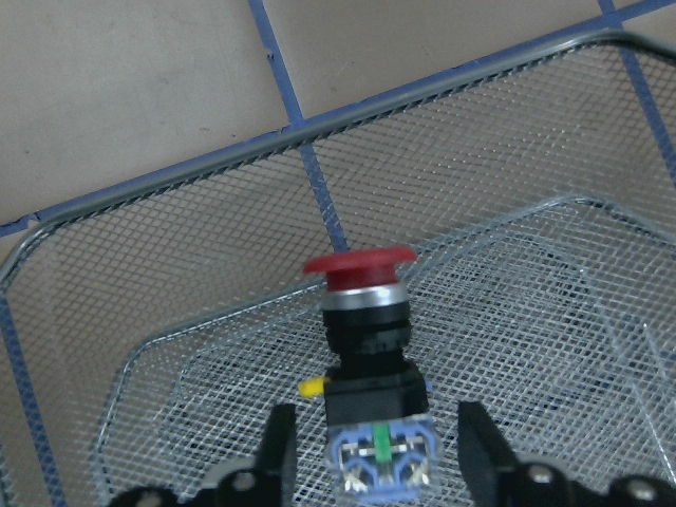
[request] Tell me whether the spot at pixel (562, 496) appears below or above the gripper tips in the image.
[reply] The spot at pixel (562, 496) appears below the gripper tips in the image.
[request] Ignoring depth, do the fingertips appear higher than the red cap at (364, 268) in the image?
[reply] No.
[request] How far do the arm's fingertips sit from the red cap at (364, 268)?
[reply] 7.0 cm in a straight line.
